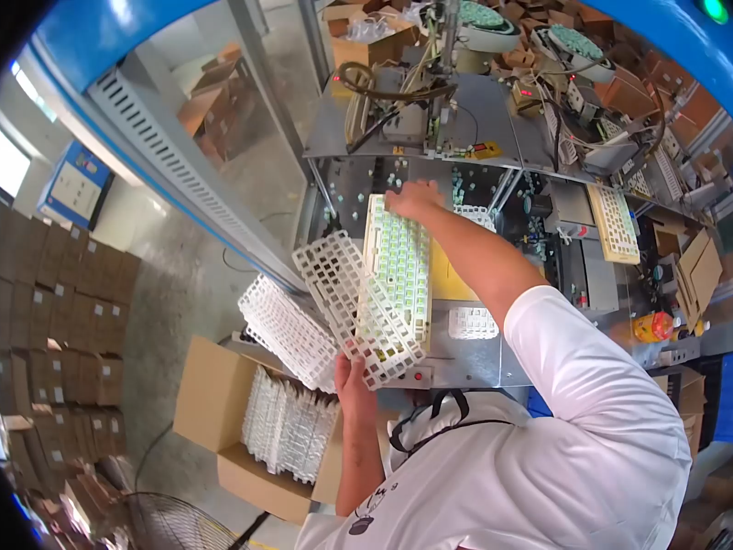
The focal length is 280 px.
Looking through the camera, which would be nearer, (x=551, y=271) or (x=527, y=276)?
(x=527, y=276)

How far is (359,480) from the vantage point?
383 millimetres

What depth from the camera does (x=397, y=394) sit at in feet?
4.161

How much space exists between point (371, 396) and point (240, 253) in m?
0.350

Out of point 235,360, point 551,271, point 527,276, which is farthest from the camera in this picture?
point 235,360

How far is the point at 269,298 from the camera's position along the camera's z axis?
77.0 centimetres

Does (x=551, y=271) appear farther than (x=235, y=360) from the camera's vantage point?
No

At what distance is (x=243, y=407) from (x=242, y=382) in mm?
115

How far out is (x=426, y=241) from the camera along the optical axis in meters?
0.574

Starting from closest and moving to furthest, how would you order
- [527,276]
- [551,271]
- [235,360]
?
[527,276], [551,271], [235,360]

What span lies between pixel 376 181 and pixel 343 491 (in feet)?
2.775

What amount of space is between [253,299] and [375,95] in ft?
2.082

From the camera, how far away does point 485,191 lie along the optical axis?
0.850 metres

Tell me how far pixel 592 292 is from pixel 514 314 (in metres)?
0.611

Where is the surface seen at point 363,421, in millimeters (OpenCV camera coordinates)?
(-9, 244, 425)

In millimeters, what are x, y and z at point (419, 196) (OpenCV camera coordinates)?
(98, -147, 509)

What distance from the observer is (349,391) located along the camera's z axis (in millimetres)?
441

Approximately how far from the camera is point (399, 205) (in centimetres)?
53.1

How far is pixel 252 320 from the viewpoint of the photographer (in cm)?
75.9

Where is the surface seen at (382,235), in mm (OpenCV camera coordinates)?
(34, -84, 593)

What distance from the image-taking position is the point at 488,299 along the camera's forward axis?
1.110 feet

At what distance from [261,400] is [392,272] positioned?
27.17 inches
